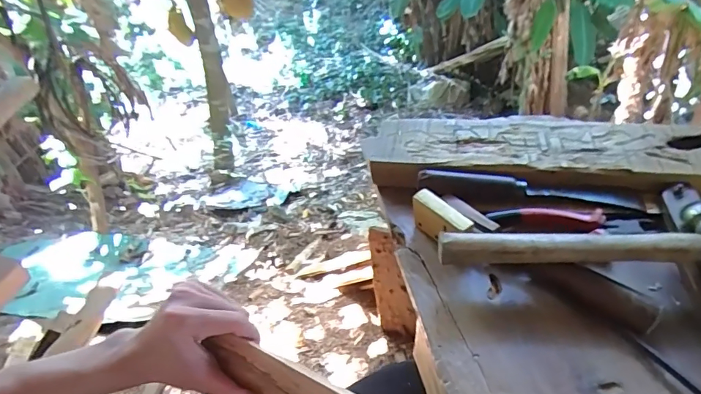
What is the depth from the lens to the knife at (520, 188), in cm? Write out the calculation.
Edges: (418, 181), (642, 201)
Real size parallel to the image plane ≈ 27.0 cm
Apparent size = √((642 - 418)² + (201 - 181)²) = 225 px
Focal length ≈ 450 px
Distance from the camera = focal length × real size / apparent size = 450 × 27.0 / 225 = 54.0 cm
